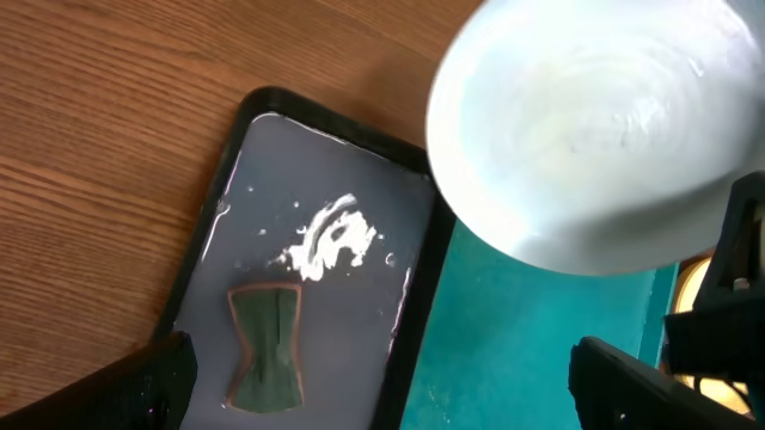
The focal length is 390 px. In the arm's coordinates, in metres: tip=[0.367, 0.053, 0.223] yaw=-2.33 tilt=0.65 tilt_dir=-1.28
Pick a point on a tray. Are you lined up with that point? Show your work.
Tray: at (525, 346)
Where the gripper would land, going straight down: (285, 285)
Offset right in the image ≈ 0.235 m
Offset up in the image ≈ -0.066 m
Image right, in the arm's axes = (cos(yaw), sin(yaw)) = (cos(-2.33), sin(-2.33)) = (-0.688, -0.725)
Image up, in the arm's axes = (-sin(yaw), cos(yaw)) = (0.725, -0.688)
Move = offset right × image right + offset up × image up = 0.235 × (-0.688, -0.725) + (-0.066) × (0.725, -0.688) = (-0.210, -0.125) m
Target = tip + move = (0.367, 0.053) + (-0.210, -0.125) = (0.157, -0.072) m
Length of the move = √((-0.210)² + (-0.125)²) = 0.244 m
Lined up (within 0.02 m)? 0.244 ≥ 0.02, so no
